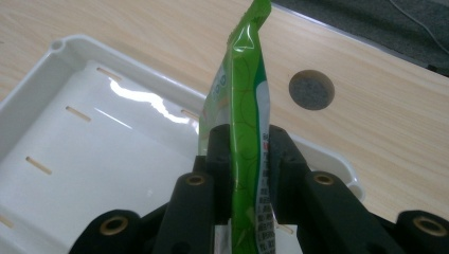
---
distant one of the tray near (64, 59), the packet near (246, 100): tray
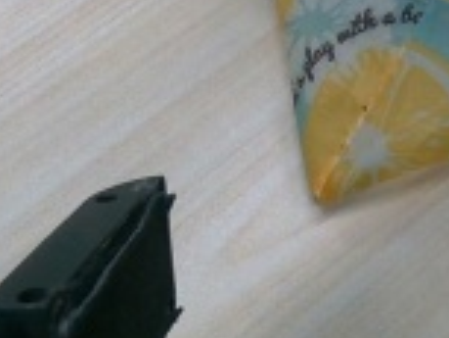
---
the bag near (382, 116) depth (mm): 154
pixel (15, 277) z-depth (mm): 76
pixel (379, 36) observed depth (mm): 158
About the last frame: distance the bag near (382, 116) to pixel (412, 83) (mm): 11
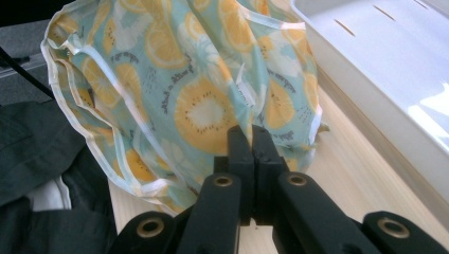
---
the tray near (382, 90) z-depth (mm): 189
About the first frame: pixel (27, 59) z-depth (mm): 276
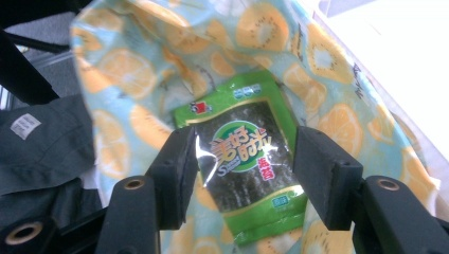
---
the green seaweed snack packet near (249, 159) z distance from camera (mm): 201
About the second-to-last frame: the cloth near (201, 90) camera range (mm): 114
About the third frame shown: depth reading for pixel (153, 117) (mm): 129
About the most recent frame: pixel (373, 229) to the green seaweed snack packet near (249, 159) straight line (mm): 139
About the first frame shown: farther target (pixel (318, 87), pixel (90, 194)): pixel (318, 87)
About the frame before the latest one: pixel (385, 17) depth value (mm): 286
